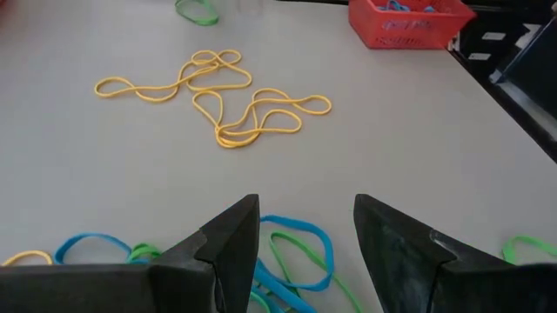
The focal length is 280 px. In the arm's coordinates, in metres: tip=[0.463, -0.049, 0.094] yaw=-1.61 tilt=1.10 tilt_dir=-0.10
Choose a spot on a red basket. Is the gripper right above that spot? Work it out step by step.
Red basket: pixel (389, 29)
Spot straight below the gripper: (281, 284)
Offset right in the image ≈ 0.141 m
Offset up in the image ≈ 0.322 m
Image right, in the arm's axes = (cos(yaw), sin(yaw)) = (cos(-1.61), sin(-1.61)) = (-0.039, -0.999)
Image up, in the arm's axes = (-sin(yaw), cos(yaw)) = (0.999, -0.039)
Move = offset right * image right + offset up * image up = 0.141 * (-0.039, -0.999) + 0.322 * (0.999, -0.039) = (0.316, -0.153) m
Goal = tip + move = (0.463, -0.049) + (0.316, -0.153) = (0.779, -0.202) m
Length of the move = sqrt(0.316^2 + (-0.153)^2) = 0.351 m
Lined up (within 0.02 m)? 0.351 >= 0.02, so no
